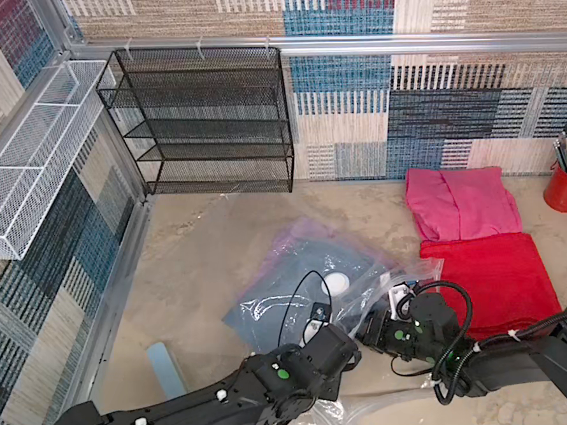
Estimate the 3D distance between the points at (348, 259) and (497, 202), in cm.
38.6
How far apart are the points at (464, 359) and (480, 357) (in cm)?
3.9
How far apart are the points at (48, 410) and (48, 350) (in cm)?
11.0
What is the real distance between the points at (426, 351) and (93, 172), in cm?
81.3
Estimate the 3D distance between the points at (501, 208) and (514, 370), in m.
0.545
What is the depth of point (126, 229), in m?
1.205
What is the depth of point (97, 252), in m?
1.071
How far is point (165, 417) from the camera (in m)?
0.490
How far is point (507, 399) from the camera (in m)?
0.885
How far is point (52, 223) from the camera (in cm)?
91.0
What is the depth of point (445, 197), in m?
1.114
